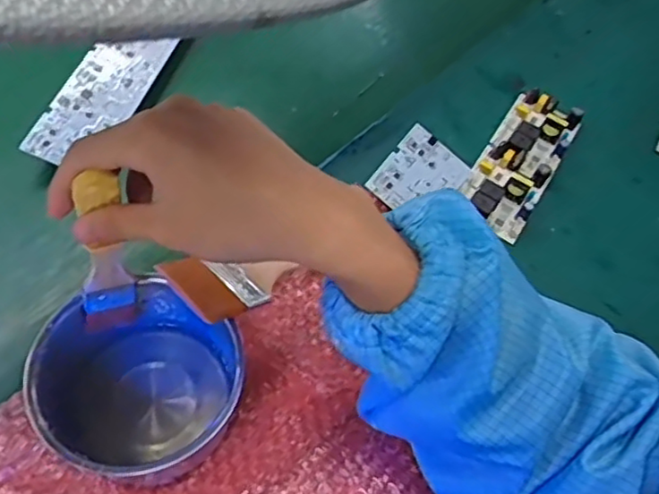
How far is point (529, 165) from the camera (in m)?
0.565
